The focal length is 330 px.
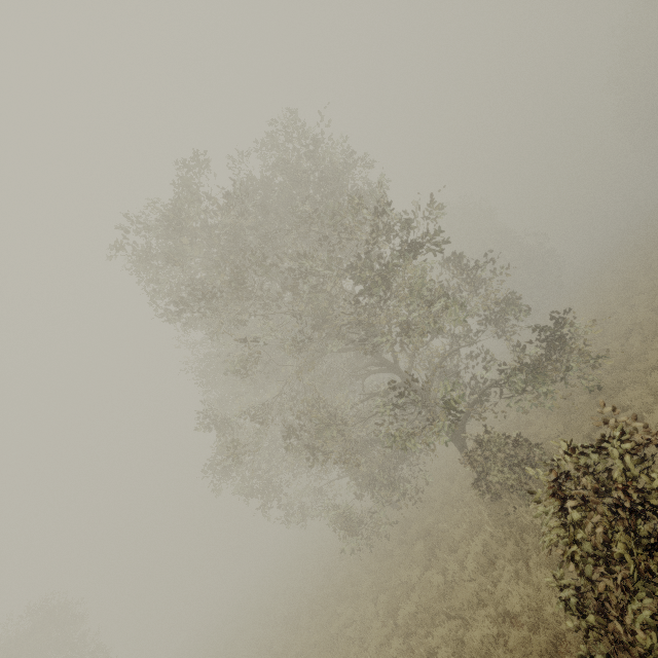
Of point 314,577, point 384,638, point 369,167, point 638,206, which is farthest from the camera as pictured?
point 638,206

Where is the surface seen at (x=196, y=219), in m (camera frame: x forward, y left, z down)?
(11.10, 4.46, -3.69)

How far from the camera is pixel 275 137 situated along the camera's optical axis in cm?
1582

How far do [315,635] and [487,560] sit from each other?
30.3ft

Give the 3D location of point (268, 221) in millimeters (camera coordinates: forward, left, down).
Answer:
(13273, 2427, -4335)

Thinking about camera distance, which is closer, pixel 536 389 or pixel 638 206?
pixel 536 389

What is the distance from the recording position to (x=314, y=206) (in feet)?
43.3

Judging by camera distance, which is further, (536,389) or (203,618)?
(203,618)

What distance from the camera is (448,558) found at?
11.2 metres

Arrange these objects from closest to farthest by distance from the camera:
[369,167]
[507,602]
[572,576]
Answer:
[572,576]
[507,602]
[369,167]

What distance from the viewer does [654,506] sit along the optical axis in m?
4.13

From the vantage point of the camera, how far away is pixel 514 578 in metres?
8.31

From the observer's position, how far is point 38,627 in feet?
69.9

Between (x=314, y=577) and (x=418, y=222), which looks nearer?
(x=418, y=222)
